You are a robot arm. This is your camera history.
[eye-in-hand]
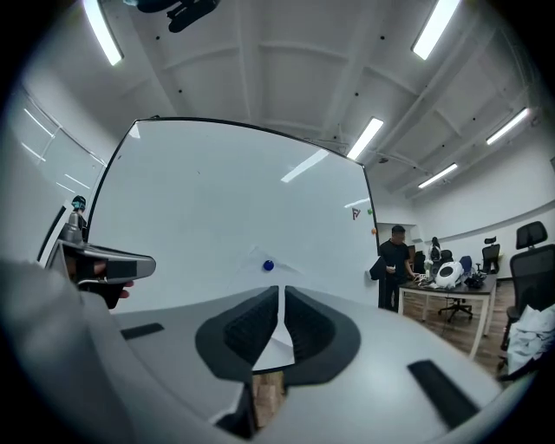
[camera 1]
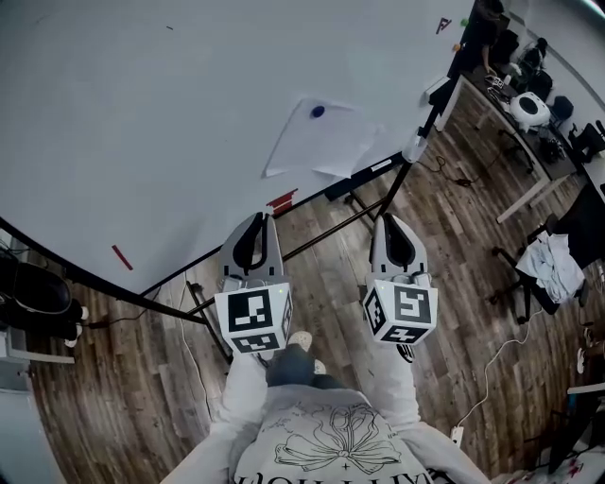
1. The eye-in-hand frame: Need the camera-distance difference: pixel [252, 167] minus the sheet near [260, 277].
8.1 centimeters
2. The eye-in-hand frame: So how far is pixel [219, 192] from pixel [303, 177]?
32.3 centimeters
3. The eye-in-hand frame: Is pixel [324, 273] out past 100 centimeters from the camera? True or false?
False
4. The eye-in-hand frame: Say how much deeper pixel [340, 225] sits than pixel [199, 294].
21.0 centimeters
